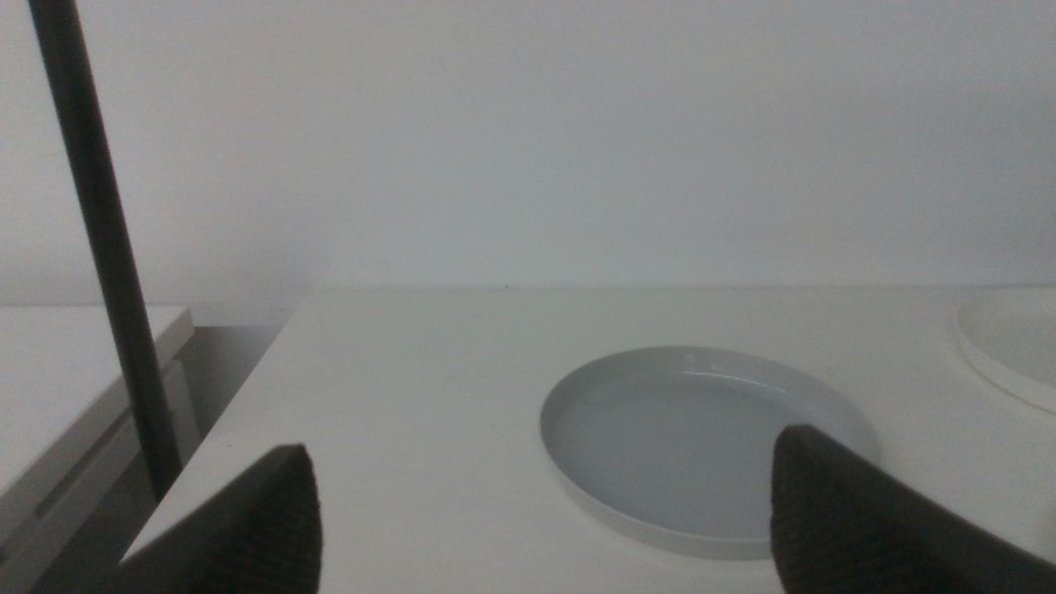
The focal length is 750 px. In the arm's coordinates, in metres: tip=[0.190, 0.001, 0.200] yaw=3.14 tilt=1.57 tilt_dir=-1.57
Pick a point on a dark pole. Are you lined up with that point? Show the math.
Dark pole: at (60, 35)
Where the gripper would land, going straight down: below the image
Error right in the image ≈ -0.218 m
Error up in the image ≈ 0.269 m
Image right, in the arm's axes = (cos(yaw), sin(yaw)) = (cos(3.14), sin(3.14)) = (-1.000, 0.002)
Image up, in the arm's axes = (-sin(yaw), cos(yaw)) = (-0.002, -1.000)
Move = error right * image right + error up * image up = -0.218 * (-1.000, 0.002) + 0.269 * (-0.002, -1.000) = (0.217, -0.269) m
New position = tip + move = (0.190, 0.001) + (0.217, -0.269) = (0.407, -0.268) m
Distance to move = sqrt(0.217^2 + (-0.269)^2) = 0.346 m
Lined up (within 0.02 m)? 0.346 >= 0.02, so no
